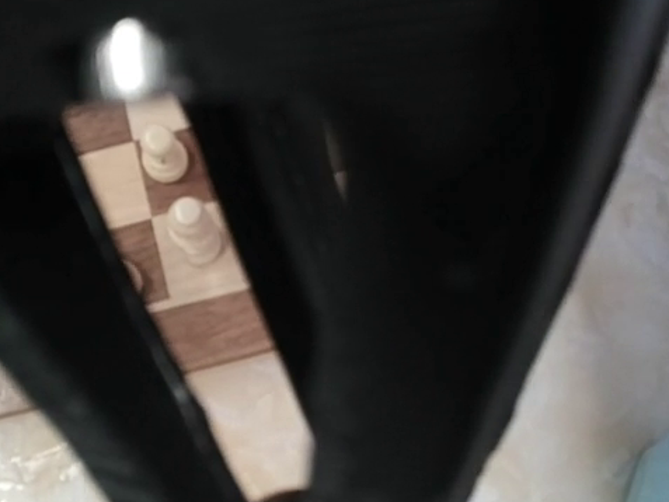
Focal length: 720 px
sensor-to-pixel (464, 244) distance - 35 mm
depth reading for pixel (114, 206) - 247 mm
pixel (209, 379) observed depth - 262 mm
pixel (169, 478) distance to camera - 61 mm
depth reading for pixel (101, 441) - 57 mm
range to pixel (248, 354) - 242 mm
